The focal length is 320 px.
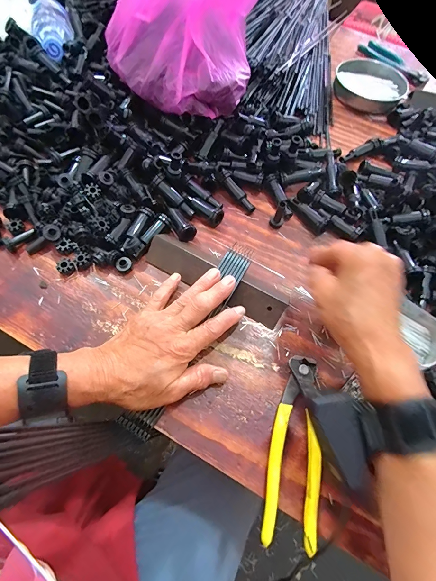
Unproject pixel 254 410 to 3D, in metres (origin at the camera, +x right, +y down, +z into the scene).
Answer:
(0.038, 0.123, 0.326)

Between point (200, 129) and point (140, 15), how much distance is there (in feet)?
0.493

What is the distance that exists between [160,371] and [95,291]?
0.463ft

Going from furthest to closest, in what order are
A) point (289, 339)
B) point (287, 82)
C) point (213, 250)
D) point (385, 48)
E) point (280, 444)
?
point (385, 48) → point (287, 82) → point (213, 250) → point (289, 339) → point (280, 444)

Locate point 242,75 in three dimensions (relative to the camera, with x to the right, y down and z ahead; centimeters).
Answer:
(3.5, -30.6, 45.1)

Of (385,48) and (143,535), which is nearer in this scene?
(143,535)

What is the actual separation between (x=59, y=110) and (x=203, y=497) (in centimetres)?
57.0

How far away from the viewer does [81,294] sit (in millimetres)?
370

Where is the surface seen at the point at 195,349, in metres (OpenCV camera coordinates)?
(-0.022, 0.058, 0.313)

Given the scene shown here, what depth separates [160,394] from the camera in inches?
11.59

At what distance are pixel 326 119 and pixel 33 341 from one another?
1.813 feet

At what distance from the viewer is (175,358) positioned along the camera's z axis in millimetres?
301

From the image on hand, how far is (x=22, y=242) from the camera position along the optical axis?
38.9 centimetres

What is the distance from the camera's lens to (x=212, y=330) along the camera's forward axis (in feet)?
1.059

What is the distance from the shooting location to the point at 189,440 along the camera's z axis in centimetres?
31.0

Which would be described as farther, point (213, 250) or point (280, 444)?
point (213, 250)

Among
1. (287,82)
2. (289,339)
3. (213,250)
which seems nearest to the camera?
(289,339)

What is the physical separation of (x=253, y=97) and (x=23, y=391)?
51.6cm

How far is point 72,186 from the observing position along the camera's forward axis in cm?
40.3

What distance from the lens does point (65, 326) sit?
349 mm

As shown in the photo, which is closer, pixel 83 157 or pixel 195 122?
pixel 83 157

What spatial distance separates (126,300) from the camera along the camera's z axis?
37.1 cm

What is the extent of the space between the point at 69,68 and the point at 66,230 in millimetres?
298
